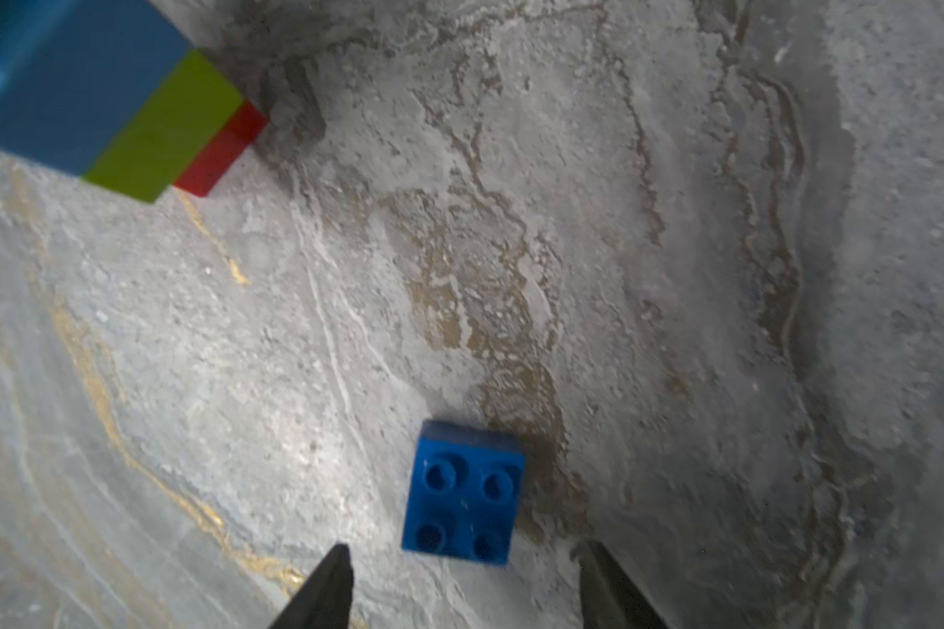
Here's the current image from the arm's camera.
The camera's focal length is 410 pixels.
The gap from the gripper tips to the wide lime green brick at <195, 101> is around 112 mm.
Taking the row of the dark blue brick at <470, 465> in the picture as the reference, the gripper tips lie below it.
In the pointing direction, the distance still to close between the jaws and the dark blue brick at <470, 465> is 29 mm.
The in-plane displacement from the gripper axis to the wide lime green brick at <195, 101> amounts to 58 mm to the left and 90 mm up.
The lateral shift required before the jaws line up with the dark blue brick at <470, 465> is 1 mm to the left.
